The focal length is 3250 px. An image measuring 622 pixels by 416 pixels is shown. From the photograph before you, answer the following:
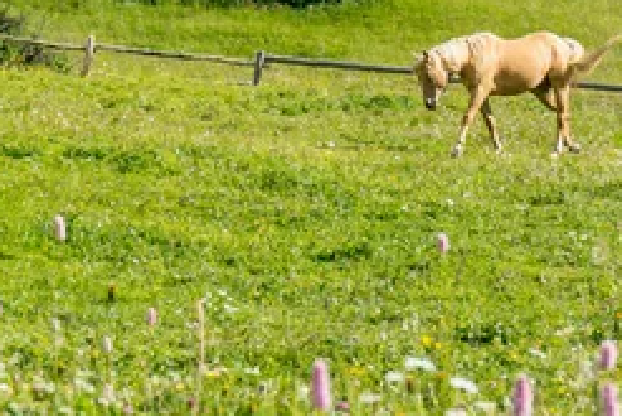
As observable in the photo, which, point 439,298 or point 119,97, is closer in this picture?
point 439,298

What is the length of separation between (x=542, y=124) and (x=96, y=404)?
160 ft

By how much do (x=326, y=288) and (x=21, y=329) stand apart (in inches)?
221

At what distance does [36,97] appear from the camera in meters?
60.5

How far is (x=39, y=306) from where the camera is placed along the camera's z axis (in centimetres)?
3187

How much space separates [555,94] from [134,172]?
11284 millimetres

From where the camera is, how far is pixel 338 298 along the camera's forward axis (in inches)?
1307

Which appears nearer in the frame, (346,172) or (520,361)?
(520,361)

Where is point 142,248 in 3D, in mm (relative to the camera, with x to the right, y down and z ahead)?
(-1901, 454, 36606)

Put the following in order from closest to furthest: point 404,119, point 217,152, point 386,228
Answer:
point 386,228, point 217,152, point 404,119

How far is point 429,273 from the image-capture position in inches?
1385

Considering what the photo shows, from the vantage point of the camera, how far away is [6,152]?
46125 millimetres

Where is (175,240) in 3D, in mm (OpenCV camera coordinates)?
(-1562, 376, 37341)

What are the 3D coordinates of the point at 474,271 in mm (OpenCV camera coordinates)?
(1775, 684, 35381)

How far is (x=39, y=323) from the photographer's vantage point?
99.5 ft

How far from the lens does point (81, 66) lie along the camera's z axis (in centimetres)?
7359

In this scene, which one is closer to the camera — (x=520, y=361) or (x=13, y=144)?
(x=520, y=361)

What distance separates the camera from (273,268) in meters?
35.7

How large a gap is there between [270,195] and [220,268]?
23.2 ft

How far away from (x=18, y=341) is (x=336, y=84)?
48993 millimetres

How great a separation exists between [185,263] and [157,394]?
2129 cm

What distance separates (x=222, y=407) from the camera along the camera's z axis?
13.2 meters

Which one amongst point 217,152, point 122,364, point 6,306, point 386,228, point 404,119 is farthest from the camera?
point 404,119
